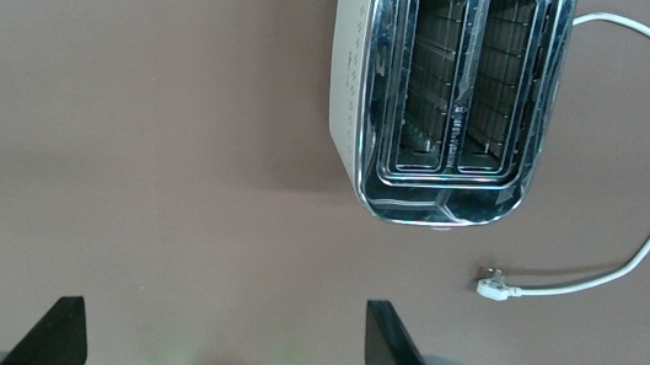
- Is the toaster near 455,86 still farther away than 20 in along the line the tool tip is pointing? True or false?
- False
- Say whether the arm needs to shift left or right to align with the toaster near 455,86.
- Right
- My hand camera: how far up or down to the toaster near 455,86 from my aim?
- Up 2.9 in
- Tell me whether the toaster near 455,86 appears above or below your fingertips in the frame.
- Above
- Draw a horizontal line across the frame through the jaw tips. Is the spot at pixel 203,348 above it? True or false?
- False
